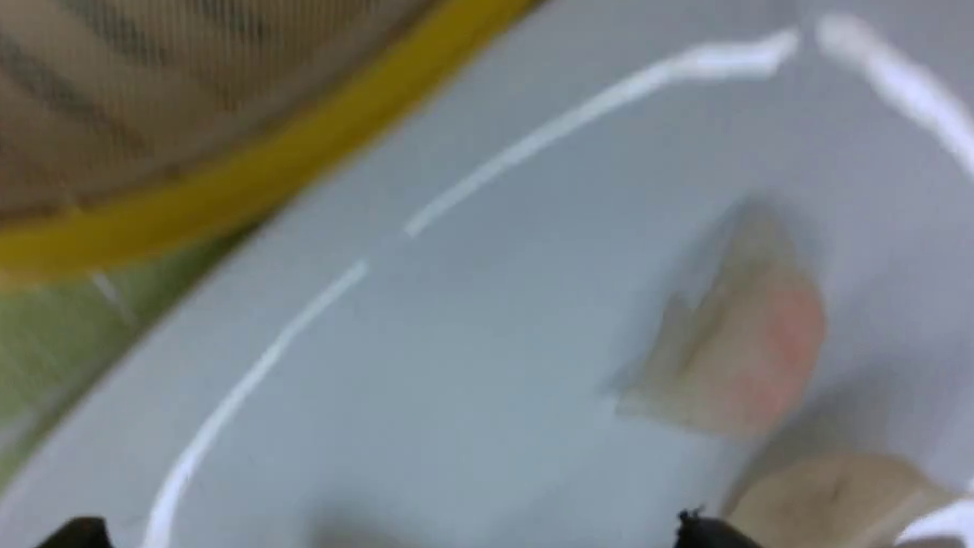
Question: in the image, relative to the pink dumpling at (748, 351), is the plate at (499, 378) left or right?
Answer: left

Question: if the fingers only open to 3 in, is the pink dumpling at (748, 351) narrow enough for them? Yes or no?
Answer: Yes

